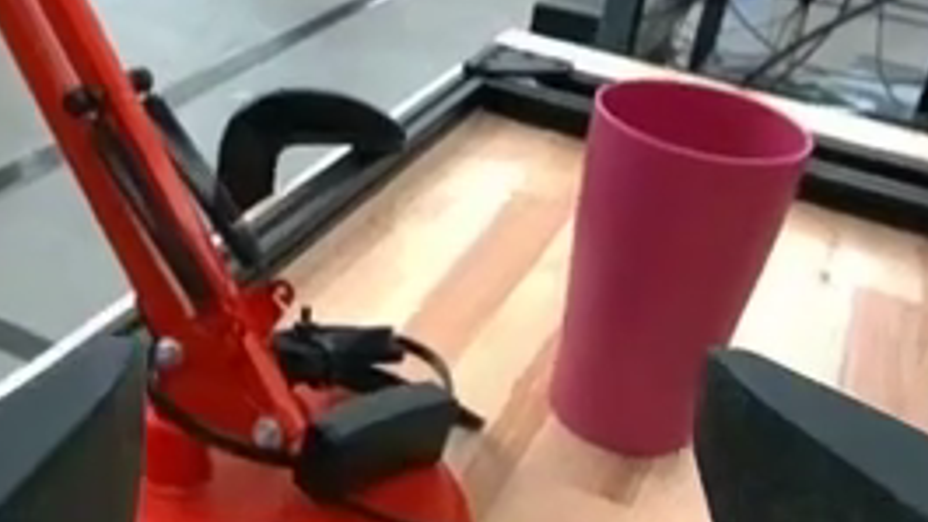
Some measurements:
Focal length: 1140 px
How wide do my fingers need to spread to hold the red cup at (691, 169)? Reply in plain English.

I'd say 6.5 centimeters.

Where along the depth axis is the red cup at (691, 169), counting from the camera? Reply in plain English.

Somewhere near 37.6 centimeters.

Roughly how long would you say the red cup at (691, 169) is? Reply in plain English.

It comes to about 14.3 centimeters.

